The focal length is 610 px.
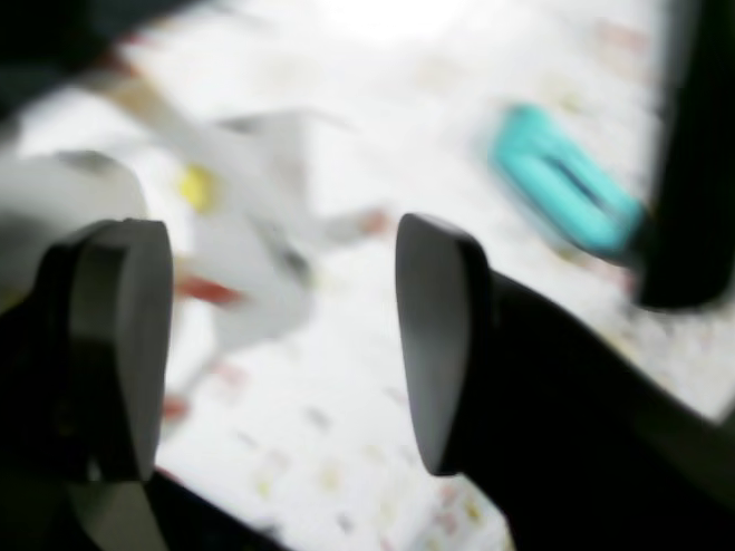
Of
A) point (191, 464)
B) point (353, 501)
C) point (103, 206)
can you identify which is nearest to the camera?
point (103, 206)

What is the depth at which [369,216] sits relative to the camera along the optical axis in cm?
18.6

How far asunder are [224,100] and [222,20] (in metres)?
0.02

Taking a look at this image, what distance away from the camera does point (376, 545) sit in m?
0.29

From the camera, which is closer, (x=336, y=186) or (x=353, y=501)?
(x=336, y=186)

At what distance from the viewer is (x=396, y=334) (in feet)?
0.73

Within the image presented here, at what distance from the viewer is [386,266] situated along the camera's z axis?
0.660 feet

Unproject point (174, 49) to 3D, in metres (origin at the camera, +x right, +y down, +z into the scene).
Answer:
(-0.040, -0.047, 0.122)

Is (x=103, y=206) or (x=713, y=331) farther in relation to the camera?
(x=713, y=331)

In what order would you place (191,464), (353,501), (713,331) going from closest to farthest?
(191,464), (353,501), (713,331)

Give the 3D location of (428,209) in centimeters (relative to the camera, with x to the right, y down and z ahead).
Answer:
(1.9, -2.2, 20.4)

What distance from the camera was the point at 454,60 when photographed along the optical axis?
0.18 meters

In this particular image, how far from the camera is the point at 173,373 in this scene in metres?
0.16

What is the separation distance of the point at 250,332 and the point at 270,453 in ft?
0.18

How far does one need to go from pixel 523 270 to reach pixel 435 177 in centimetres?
8.3

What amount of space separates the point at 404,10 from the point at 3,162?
0.345 ft

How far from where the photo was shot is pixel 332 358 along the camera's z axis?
0.20 metres

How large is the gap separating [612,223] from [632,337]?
15.0 centimetres

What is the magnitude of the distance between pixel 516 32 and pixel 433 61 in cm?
3.6

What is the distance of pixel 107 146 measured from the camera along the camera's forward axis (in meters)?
0.12

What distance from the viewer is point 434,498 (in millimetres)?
309

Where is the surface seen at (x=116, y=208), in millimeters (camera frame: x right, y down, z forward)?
(-55, -15, 128)

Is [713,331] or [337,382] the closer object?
[337,382]
